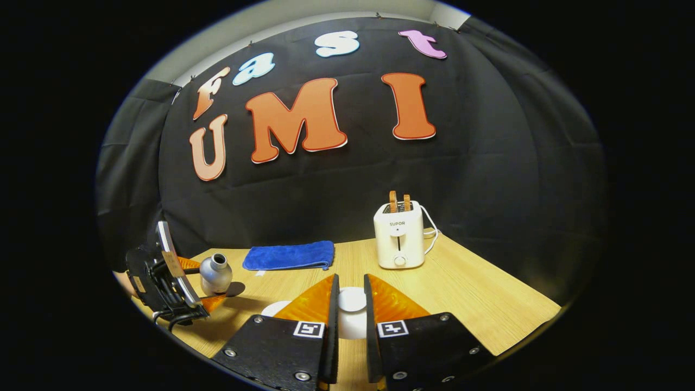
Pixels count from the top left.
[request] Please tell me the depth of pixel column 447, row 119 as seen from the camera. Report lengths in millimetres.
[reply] 460
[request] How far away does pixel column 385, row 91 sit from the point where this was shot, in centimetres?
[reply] 46.9
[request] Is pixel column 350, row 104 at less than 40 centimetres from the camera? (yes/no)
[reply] no
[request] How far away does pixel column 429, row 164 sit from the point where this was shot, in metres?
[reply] 0.524
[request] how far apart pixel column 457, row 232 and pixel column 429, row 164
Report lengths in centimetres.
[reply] 31.7
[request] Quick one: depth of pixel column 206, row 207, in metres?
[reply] 0.605
